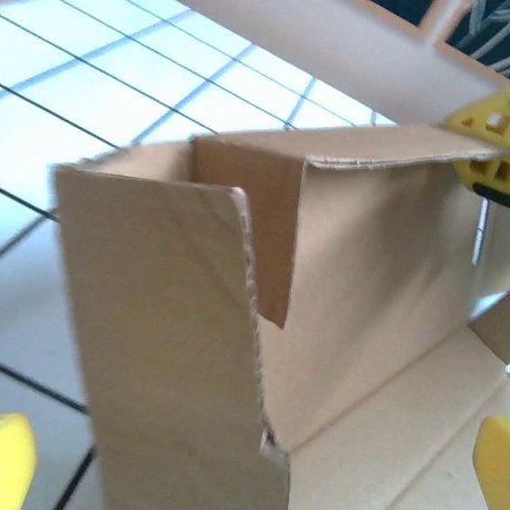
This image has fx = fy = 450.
**Question:** how far ahead along the gripper direction is the box at 294,380
Measure in mm. Return JSON.
**Answer:** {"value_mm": 106}

**Question:** Is the gripper pointing at the box at 294,380 tightly enough, meaning within 50 mm? Return JSON.
**Answer:** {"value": false}

